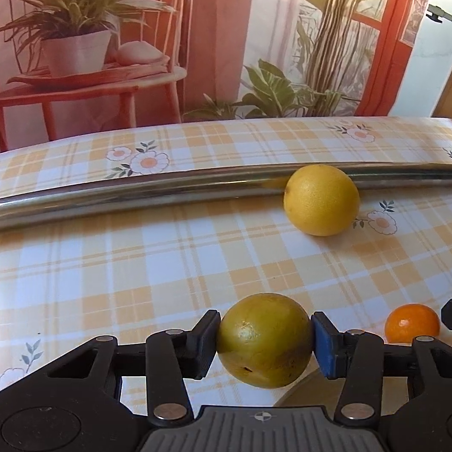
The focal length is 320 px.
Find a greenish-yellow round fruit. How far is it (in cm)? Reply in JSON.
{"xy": [265, 340], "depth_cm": 12.2}
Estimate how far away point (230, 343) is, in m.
0.125
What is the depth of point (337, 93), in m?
0.645
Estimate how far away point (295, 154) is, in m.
0.333
